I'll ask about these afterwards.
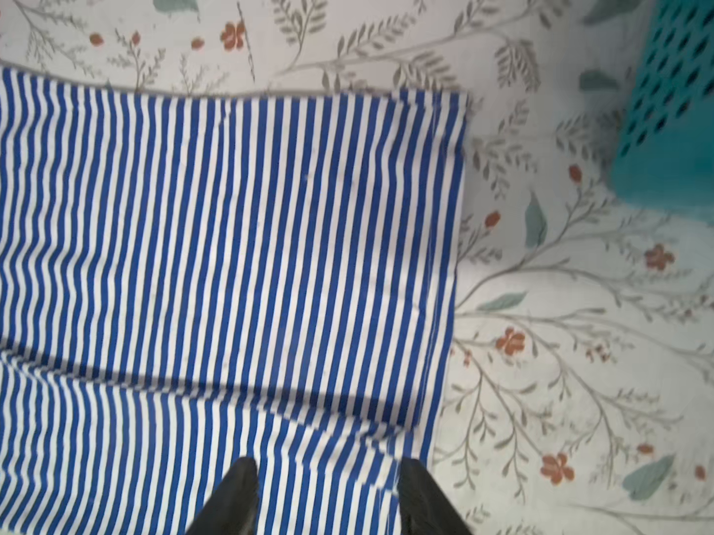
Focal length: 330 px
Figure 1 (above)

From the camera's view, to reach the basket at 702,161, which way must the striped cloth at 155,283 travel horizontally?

right

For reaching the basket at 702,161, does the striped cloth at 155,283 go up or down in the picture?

up

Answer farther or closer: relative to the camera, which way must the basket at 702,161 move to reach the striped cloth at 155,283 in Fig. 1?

farther

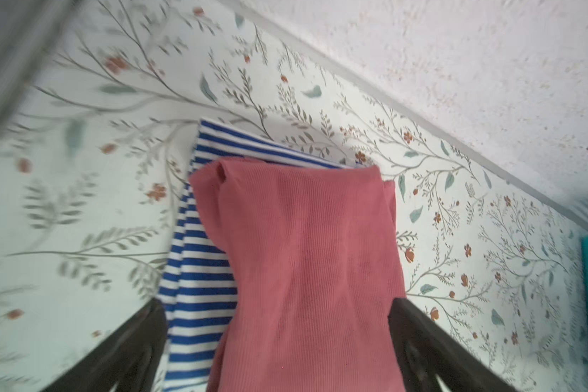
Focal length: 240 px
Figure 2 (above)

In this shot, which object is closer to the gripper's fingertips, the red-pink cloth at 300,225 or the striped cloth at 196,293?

the red-pink cloth

